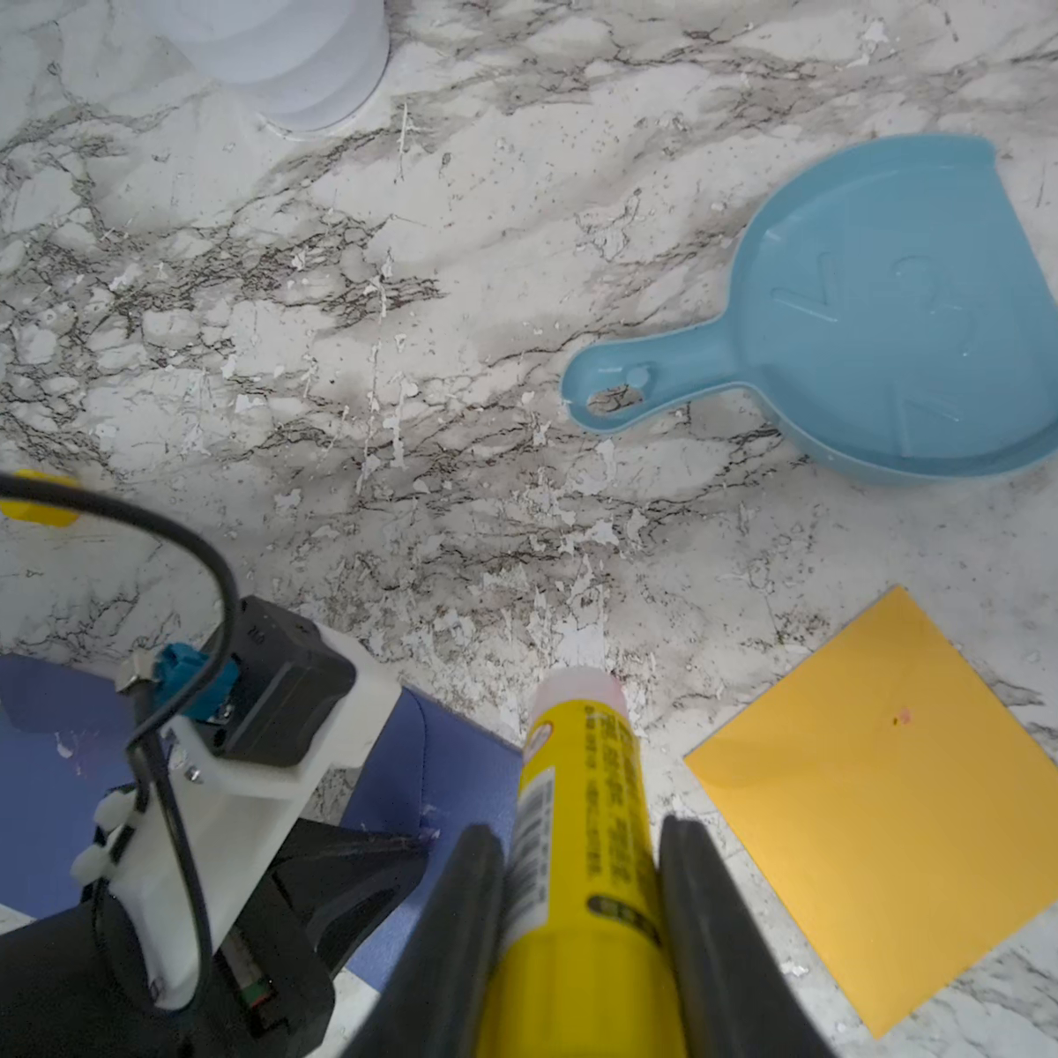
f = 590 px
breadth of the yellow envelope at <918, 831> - 10.8 centimetres
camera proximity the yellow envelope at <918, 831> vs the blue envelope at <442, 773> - the yellow envelope
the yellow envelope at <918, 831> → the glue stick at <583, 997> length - 21.8 centimetres
